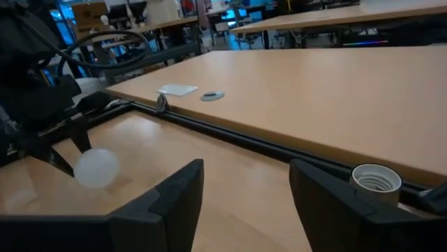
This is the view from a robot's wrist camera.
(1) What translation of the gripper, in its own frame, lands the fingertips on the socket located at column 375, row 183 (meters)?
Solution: 0.131 m to the right, then 0.069 m down, then 0.085 m forward
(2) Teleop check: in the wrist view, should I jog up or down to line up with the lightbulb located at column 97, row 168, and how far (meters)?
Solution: 0.118 m down
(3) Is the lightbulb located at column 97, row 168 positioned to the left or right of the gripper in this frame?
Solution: Left
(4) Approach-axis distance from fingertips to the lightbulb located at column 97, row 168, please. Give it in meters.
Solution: About 0.194 m
